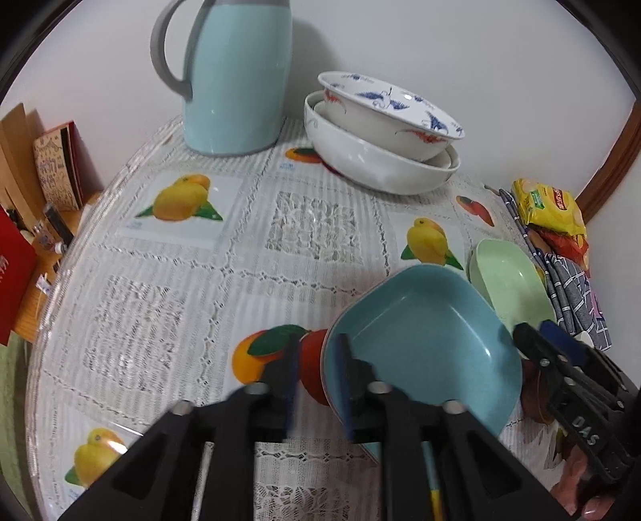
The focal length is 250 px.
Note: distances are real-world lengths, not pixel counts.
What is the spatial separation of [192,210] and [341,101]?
0.562 ft

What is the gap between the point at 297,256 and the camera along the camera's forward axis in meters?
0.193

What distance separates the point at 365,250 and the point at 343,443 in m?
0.154

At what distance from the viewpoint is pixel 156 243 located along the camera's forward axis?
170 mm

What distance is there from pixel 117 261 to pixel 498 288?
0.389 m

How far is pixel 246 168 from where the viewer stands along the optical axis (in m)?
0.239

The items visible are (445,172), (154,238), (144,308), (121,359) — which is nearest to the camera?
(121,359)

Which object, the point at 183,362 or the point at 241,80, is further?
the point at 241,80

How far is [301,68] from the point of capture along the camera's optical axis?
26.1 cm

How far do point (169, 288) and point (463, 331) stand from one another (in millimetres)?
215

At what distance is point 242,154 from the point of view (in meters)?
0.251

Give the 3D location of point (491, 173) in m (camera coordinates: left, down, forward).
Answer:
(-0.365, -0.220, 0.384)

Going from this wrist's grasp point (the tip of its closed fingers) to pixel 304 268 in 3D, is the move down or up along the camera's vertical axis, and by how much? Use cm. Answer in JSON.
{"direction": "up", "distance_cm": 4.3}

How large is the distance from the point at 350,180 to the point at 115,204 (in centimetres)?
25.9

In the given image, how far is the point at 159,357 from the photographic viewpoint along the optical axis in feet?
0.431

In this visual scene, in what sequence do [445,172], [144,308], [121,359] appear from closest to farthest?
[121,359] < [144,308] < [445,172]

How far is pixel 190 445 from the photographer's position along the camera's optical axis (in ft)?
0.165

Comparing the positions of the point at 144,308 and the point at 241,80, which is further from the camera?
the point at 241,80

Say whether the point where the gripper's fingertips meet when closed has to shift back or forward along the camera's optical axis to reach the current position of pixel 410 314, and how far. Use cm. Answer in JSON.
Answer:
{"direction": "forward", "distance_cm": 2.2}

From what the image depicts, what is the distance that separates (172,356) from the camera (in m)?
0.134

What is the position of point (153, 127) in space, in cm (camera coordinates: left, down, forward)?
(29.5, -27.5, 30.9)

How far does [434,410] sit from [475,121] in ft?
1.539

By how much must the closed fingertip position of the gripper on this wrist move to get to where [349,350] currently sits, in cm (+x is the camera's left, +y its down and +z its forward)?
(-1.5, -0.4, -2.7)

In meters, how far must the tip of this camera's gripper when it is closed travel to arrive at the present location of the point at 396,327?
0.054

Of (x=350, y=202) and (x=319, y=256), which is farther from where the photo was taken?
(x=350, y=202)

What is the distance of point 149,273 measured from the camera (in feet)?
0.515

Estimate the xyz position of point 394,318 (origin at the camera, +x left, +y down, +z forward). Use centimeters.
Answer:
(-4.9, 2.5, 15.0)
